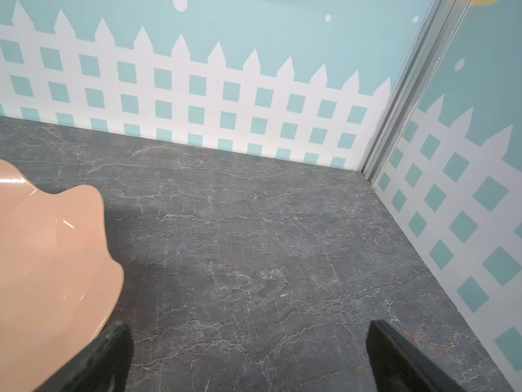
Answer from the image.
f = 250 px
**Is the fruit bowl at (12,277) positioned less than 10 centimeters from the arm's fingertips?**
no

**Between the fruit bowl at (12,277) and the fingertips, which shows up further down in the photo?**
the fingertips

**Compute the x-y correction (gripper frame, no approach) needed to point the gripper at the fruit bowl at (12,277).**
18.8 centimeters to the left, then 5.6 centimeters down

